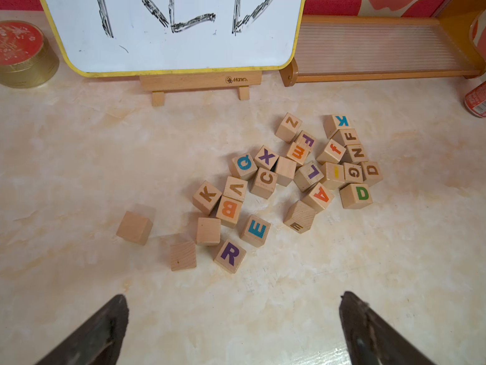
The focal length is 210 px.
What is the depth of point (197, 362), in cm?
23.8
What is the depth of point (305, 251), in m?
0.301
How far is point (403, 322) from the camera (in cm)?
28.2
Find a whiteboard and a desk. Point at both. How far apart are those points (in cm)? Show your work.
Whiteboard: pixel (177, 42), depth ≈ 30.6 cm
Desk: pixel (31, 162), depth ≈ 29.7 cm
Offset across the image ≈ 26.3 cm
Depth offset = 30.6 - 29.7 = 0.9 cm
Total distance = sqrt(offset across the image^2 + depth offset^2) = sqrt(26.3^2 + 0.9^2) = 26.3 cm
